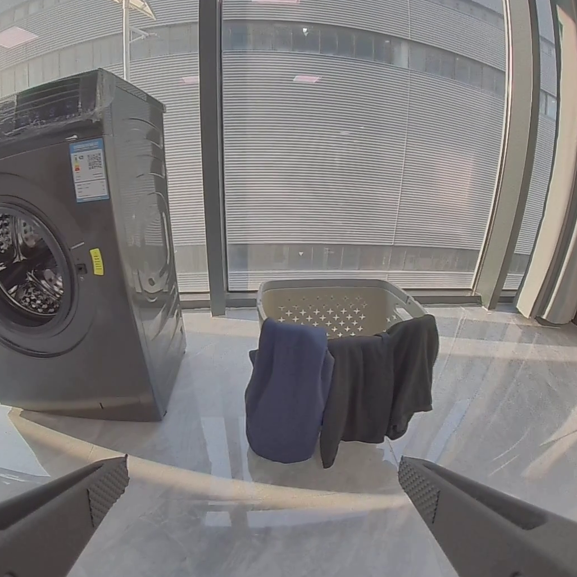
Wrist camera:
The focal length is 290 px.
the blue garment near (286, 393) real width (centimeters) ... 16.6
the grey washing machine camera distance (centimeters) ... 66.2
the basket range from camera (centimeters) ... 81.4
the blue garment near (286, 393) camera range (centimeters) ... 57.0
